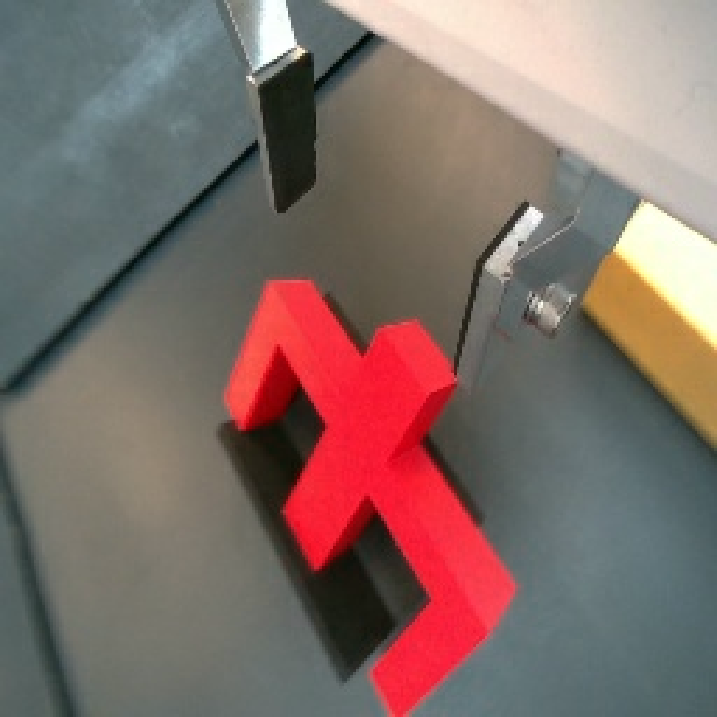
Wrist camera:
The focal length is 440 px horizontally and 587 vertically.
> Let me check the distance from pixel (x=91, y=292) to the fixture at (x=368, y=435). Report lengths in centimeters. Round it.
25
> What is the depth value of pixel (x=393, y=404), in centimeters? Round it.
18
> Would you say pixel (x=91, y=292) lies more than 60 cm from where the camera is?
No.
